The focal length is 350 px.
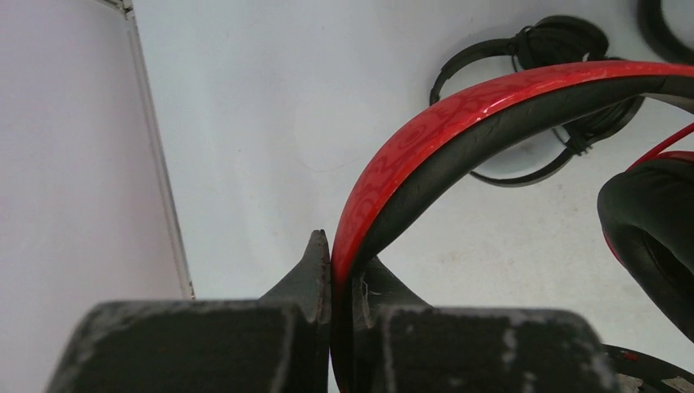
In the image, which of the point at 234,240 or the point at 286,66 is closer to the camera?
the point at 286,66

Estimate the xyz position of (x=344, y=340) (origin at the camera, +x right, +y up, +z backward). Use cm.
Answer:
(-0.1, -4.0, -9.9)

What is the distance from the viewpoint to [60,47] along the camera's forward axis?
1.688 ft

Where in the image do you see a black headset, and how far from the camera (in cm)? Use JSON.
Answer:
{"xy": [536, 50], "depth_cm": 31.5}

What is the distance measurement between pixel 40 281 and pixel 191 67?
0.347m

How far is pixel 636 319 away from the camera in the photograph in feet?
1.137

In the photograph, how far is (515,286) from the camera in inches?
15.14

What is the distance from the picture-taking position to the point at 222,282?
1.732 ft

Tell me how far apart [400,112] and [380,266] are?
1.119 ft

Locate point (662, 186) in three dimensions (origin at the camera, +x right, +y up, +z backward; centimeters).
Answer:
(10.5, 0.4, -11.7)

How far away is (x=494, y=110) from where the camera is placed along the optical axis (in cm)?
8.9

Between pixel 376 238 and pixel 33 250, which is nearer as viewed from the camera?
pixel 376 238

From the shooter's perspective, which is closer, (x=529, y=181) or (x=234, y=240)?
(x=529, y=181)

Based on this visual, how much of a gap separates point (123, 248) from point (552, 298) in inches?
23.21

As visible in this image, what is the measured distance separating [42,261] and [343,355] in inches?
20.34

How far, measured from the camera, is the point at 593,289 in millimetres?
358

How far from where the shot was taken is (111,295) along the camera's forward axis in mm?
507

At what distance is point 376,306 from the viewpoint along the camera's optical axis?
0.074m
